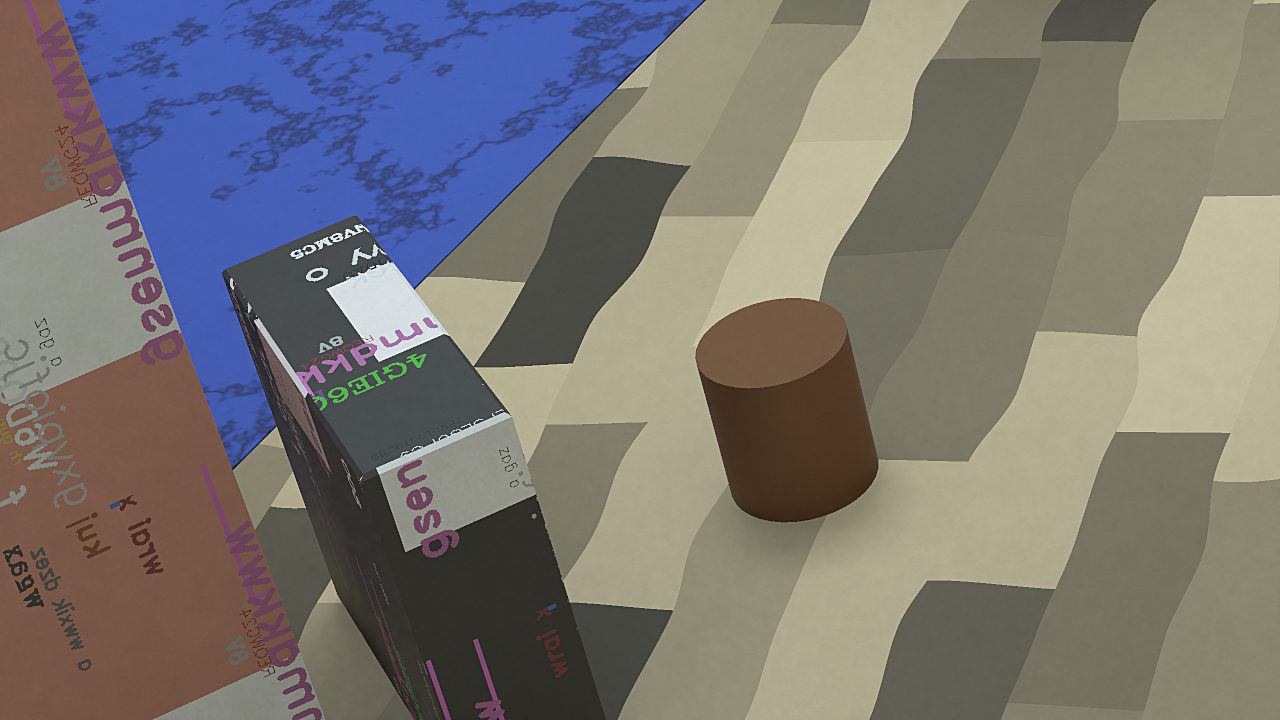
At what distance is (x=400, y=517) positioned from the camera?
50.1cm

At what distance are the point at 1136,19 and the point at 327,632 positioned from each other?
0.235 metres

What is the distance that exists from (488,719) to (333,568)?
0.069 meters

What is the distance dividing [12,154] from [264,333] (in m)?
0.079

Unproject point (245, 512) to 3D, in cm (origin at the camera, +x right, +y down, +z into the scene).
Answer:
(-6.2, 2.4, 51.0)

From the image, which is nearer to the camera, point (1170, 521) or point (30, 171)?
point (30, 171)

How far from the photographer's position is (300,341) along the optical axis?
1.743 ft

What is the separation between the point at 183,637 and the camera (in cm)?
51.6

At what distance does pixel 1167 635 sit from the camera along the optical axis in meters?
0.535

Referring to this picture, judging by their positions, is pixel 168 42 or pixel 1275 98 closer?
pixel 1275 98

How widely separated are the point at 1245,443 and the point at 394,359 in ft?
0.510

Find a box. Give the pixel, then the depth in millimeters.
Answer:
[412,484], 499 millimeters

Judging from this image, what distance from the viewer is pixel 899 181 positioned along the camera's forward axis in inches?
26.44

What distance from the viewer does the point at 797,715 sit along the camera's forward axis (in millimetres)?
540

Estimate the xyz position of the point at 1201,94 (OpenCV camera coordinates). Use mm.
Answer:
(116, -55, 672)

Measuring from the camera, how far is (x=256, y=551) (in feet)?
1.686

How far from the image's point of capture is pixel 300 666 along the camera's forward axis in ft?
1.729

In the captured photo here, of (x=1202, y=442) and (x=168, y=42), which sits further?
(x=168, y=42)
